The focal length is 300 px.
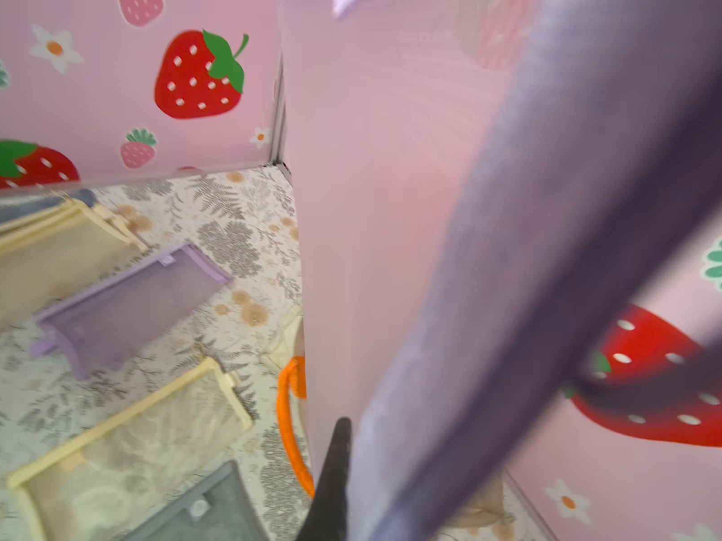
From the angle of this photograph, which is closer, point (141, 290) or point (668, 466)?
point (668, 466)

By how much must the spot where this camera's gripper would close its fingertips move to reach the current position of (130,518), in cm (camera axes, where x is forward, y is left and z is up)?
(24.6, 26.0, -21.4)

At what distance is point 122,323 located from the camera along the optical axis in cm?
45.6

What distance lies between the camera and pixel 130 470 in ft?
1.20

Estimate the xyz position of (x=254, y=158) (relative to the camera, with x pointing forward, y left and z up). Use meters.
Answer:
(0.831, 0.296, 0.292)

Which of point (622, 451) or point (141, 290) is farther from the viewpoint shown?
point (141, 290)

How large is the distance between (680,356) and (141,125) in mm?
926

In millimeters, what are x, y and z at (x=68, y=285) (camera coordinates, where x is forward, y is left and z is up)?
(445, 439, -20)

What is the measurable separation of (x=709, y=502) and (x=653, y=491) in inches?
1.91

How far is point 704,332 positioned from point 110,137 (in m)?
0.95

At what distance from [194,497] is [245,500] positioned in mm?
61

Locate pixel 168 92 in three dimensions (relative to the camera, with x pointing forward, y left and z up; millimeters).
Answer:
(600, 392, 337)

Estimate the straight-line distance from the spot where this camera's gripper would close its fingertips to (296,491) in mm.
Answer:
399

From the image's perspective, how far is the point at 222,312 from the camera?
1.718 ft

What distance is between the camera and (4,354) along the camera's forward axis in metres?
0.39

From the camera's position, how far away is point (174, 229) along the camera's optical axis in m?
0.59

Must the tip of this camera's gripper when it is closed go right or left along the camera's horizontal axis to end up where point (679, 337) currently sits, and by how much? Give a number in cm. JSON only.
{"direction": "right", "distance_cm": 34.8}

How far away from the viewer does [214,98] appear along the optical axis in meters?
0.66

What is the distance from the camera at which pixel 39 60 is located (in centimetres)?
46.4

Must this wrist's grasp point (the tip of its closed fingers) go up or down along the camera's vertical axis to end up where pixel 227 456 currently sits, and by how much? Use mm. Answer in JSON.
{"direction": "down", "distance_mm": 183}

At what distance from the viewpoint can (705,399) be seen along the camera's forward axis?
0.34 metres

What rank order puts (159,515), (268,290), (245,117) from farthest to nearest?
1. (245,117)
2. (268,290)
3. (159,515)

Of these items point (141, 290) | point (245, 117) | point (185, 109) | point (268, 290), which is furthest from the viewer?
point (245, 117)

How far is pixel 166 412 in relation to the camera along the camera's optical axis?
41.2 cm

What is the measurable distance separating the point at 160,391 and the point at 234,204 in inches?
15.73

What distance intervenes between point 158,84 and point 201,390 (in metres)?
0.55

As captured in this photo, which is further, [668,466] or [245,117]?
[245,117]
